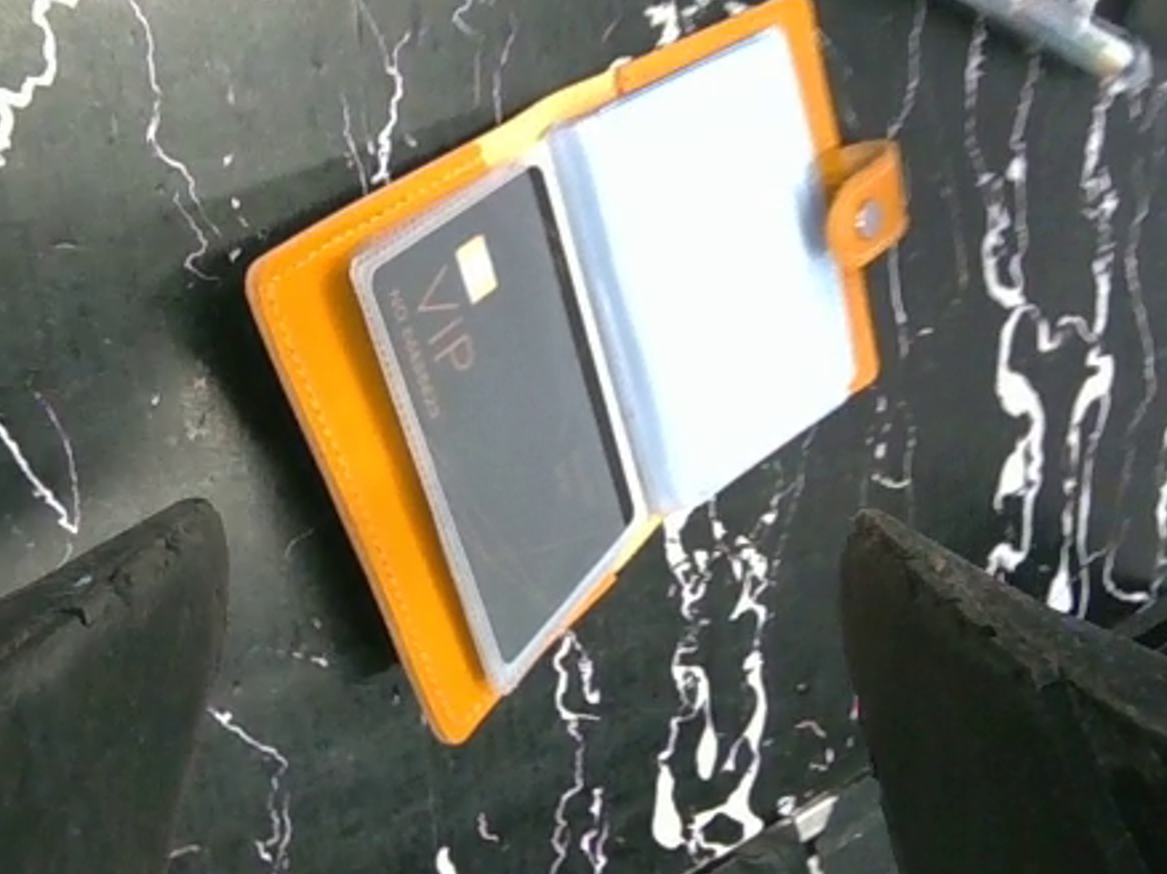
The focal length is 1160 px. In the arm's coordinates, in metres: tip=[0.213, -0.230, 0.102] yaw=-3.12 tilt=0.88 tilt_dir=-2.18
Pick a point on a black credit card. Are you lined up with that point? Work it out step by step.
Black credit card: at (470, 283)
Going straight down, the gripper lands at: (326, 432)
Offset right in the picture ≈ 0.032 m
Offset up in the picture ≈ 0.023 m
Picture right, in the arm's axes = (cos(yaw), sin(yaw)) = (cos(-3.12), sin(-3.12)) = (-1.000, -0.022)
Picture up, in the arm's axes = (-sin(yaw), cos(yaw)) = (0.022, -1.000)
Move = offset right × picture right + offset up × picture up = 0.032 × (-1.000, -0.022) + 0.023 × (0.022, -1.000) = (-0.031, -0.024) m
Goal = tip + move = (0.213, -0.230) + (-0.031, -0.024) = (0.182, -0.254) m
Distance to move = √((-0.031)² + (-0.024)²) = 0.039 m
Lined up (within 0.02 m)? 0.039 ≥ 0.02, so no
